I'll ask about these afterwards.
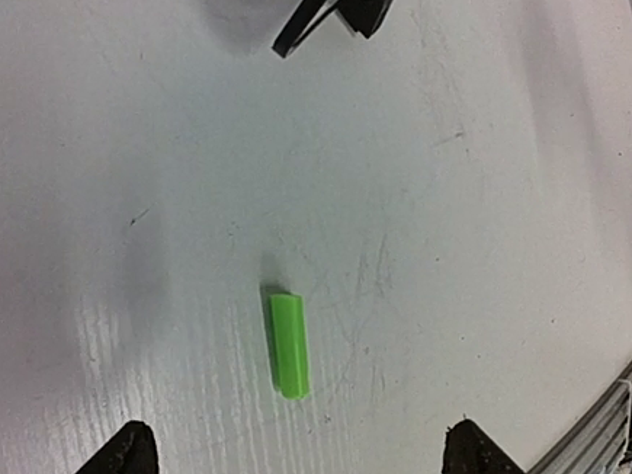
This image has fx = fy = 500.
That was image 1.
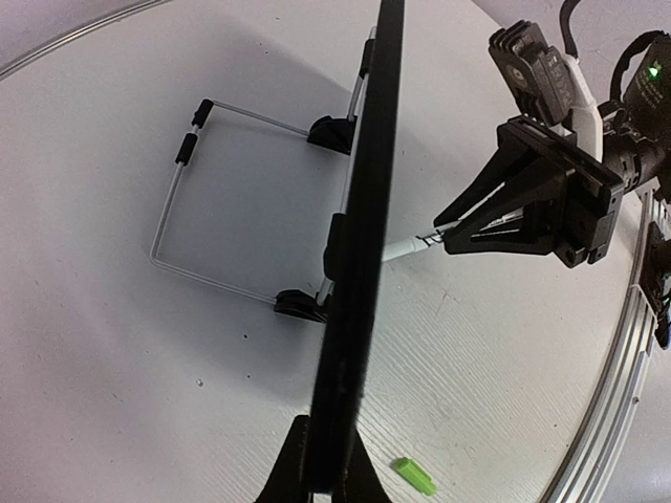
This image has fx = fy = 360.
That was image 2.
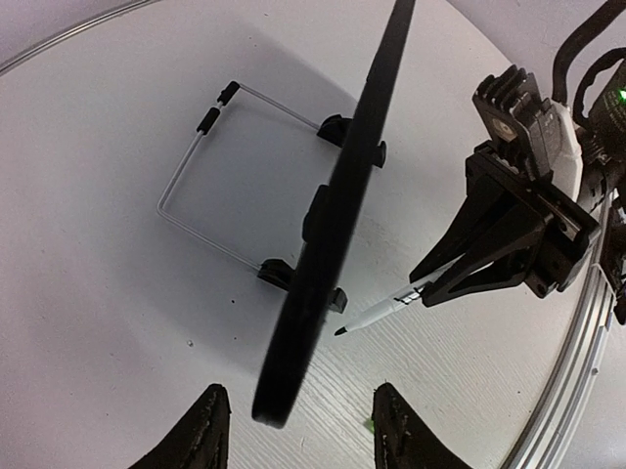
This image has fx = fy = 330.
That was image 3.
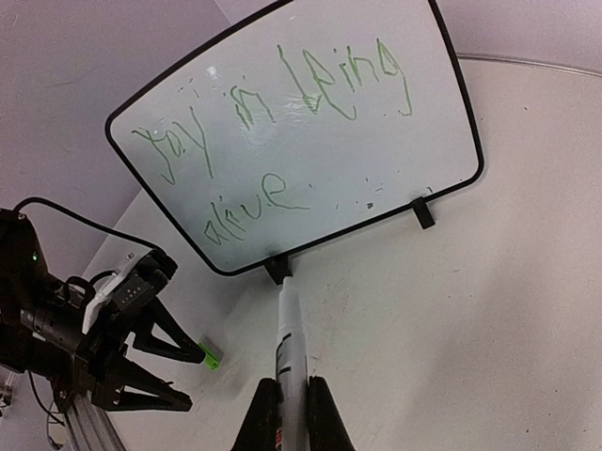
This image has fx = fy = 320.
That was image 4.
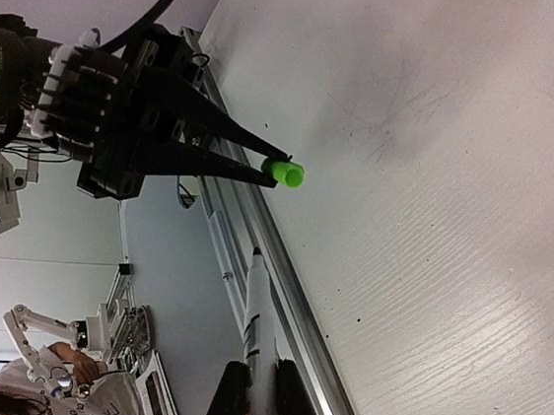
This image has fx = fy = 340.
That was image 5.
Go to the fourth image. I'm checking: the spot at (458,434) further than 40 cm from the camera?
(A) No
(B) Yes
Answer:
A
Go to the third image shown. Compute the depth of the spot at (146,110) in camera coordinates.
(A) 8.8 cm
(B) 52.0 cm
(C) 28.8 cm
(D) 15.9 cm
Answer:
C
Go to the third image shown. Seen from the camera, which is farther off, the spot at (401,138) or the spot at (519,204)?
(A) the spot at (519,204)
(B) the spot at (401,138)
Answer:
B
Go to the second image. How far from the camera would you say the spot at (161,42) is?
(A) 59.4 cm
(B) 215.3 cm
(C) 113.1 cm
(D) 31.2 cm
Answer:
D
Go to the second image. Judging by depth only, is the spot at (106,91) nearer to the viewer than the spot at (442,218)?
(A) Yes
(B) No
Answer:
B
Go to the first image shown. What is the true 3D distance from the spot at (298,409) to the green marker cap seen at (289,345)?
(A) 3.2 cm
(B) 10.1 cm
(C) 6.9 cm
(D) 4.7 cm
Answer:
A
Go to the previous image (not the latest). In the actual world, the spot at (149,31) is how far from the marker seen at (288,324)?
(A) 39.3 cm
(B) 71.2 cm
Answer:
B
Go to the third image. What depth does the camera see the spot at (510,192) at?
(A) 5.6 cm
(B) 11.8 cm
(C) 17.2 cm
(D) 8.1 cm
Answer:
C
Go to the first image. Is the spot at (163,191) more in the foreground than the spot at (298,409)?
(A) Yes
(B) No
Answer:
A
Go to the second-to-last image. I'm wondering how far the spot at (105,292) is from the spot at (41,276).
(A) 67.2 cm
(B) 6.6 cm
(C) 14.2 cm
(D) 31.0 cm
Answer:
B
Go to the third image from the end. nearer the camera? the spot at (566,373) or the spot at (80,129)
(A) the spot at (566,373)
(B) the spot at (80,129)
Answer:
B
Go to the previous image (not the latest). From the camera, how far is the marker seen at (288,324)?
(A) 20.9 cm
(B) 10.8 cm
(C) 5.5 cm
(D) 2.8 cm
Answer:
B
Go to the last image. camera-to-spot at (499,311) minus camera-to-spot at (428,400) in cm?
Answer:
-2.6 cm
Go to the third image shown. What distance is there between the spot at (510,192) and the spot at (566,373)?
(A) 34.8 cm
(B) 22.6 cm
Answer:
A
